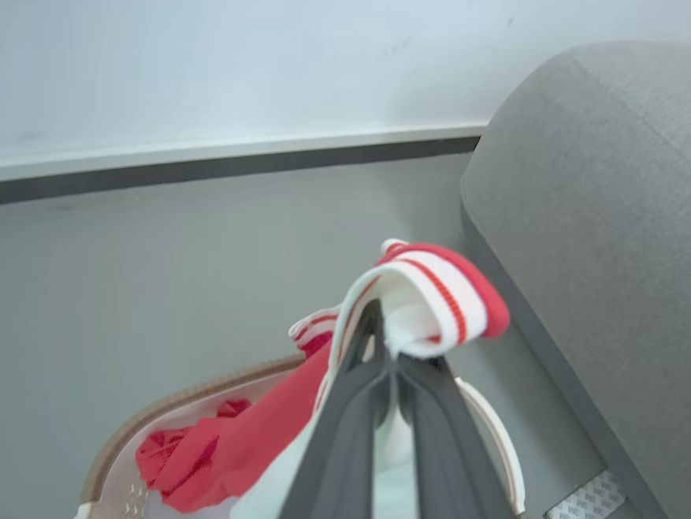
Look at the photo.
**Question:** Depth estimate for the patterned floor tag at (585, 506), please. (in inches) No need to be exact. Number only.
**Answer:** 17

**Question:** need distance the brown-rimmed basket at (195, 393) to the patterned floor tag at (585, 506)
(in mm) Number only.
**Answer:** 469

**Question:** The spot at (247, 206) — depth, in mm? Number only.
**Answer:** 637

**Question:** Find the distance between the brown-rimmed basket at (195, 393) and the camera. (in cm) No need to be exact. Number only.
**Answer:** 30

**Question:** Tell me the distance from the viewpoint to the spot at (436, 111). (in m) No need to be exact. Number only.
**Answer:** 0.71

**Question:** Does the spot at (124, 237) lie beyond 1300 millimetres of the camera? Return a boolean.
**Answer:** false

